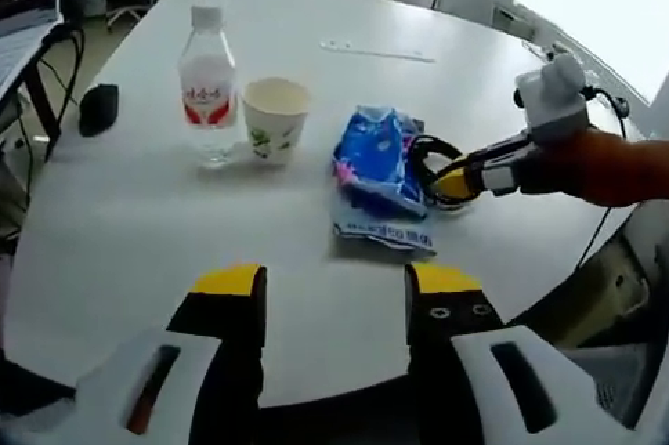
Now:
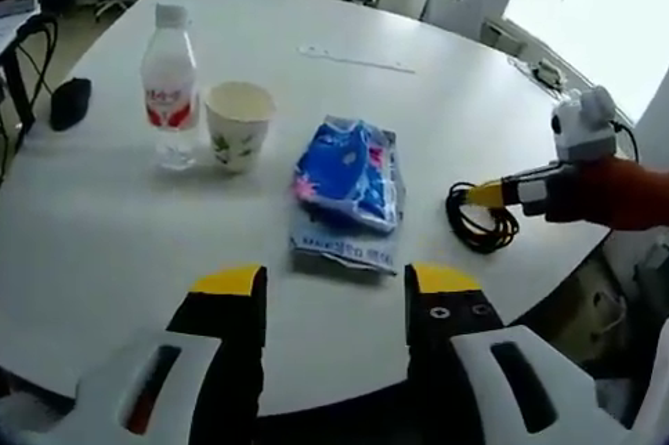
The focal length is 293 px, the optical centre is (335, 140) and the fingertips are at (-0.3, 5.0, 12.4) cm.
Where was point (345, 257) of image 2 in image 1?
[388, 239]
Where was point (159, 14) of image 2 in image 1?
[195, 15]
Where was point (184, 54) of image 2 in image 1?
[222, 53]
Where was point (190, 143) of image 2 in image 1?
[228, 139]
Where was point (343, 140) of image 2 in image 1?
[376, 128]
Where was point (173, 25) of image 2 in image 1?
[209, 25]
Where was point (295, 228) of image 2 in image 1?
[337, 215]
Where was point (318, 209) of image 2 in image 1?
[360, 195]
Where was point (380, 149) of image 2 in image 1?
[411, 137]
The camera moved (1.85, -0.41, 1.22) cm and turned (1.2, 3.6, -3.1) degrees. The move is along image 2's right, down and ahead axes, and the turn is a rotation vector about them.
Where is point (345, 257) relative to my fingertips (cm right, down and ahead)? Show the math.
In image 1: (388, 239)
Lens distortion: too large to triangulate
Estimated depth ≈ 24.1 cm
Right of the camera ≈ 0.8 cm
Down from the camera ≈ 10.2 cm
From the fingertips = (right, down, depth) - fingertips = (0.8, 10.2, 24.1) - (-0.3, 5.0, 12.4) = (1.1, 5.2, 11.7) cm
Would closing now pinch that exact spot? no
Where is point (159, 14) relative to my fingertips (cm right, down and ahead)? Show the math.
In image 1: (195, 15)
Lens distortion: too large to triangulate
Estimated depth ≈ 18.2 cm
Right of the camera ≈ -13.7 cm
Down from the camera ≈ -9.8 cm
From the fingertips = (right, down, depth) - fingertips = (-13.7, -9.8, 18.2) - (-0.3, 5.0, 12.4) = (-13.4, -14.8, 5.8) cm
Would closing now pinch that exact spot? no
